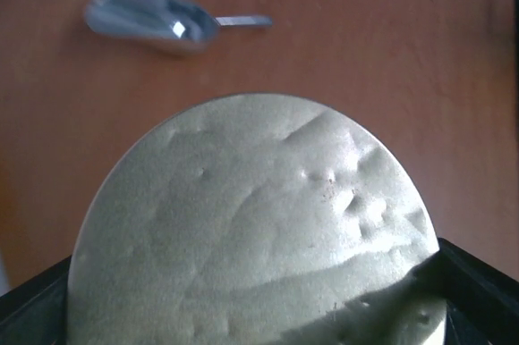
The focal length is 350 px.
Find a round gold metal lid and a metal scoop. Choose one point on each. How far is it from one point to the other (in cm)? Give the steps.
Round gold metal lid: pixel (257, 222), depth: about 7.7 cm
Metal scoop: pixel (174, 24), depth: about 33.8 cm
Offset across the image: about 15.4 cm
Depth offset = 33.8 - 7.7 = 26.1 cm
Total distance = sqrt(offset across the image^2 + depth offset^2) = sqrt(15.4^2 + 26.1^2) = 30.3 cm
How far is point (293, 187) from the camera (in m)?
0.081
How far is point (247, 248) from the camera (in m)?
0.075
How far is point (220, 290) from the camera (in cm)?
7.2
